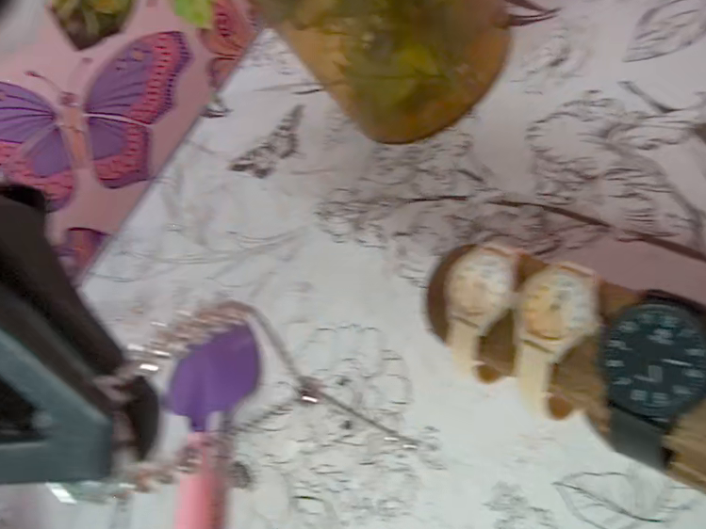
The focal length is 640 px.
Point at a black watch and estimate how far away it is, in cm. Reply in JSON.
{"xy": [658, 344], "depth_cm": 23.6}
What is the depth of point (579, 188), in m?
0.393
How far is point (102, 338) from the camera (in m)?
0.153
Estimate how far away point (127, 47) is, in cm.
70.6
